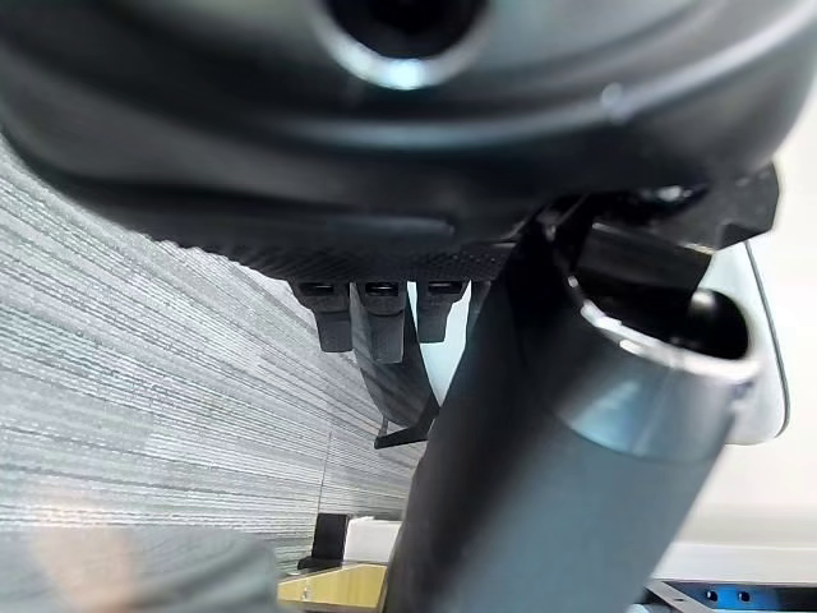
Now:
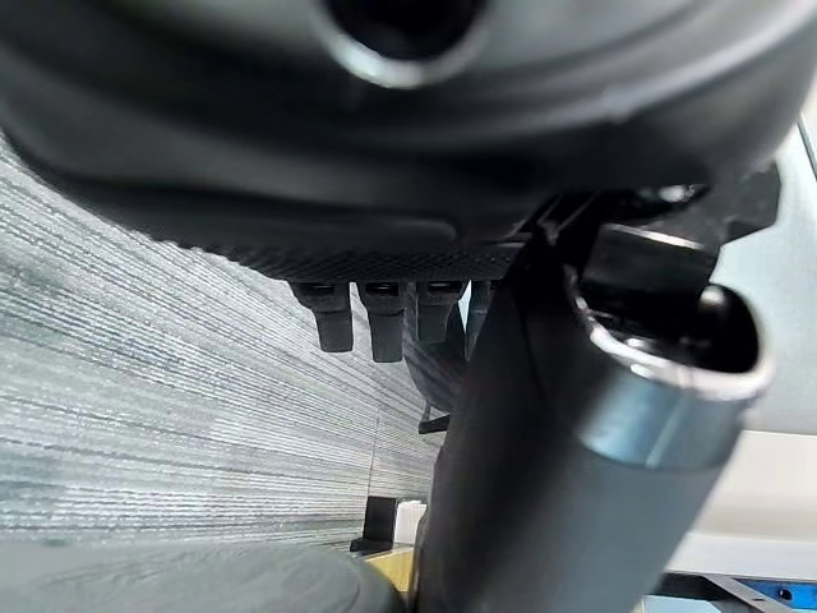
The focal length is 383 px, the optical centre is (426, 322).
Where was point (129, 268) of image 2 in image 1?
[62, 278]
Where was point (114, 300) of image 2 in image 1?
[44, 310]
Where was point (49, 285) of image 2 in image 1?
out of view
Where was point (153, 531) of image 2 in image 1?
[80, 551]
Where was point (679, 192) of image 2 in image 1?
on the gripper
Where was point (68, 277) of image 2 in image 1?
out of view
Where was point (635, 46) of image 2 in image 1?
on the gripper
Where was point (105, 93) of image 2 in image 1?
on the gripper
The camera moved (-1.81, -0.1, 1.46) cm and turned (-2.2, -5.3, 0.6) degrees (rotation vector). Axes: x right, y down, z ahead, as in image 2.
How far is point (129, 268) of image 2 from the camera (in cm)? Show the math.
Same point in image 1: (62, 278)
Lens distortion: small
Without the rotation = (62, 278) rotated by (2.2, 5.3, -0.6) degrees = (122, 270)
Disparity in x = 122 - 129 = -7 px, too small to triangulate
Depth ≈ 29.4 cm
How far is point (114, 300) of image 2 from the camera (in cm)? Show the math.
Same point in image 1: (44, 310)
Lens distortion: small
Without the rotation = (44, 310) rotated by (2.2, 5.3, -0.6) degrees = (108, 300)
Disparity in x = 108 - 114 = -6 px, too small to triangulate
Depth ≈ 28.3 cm
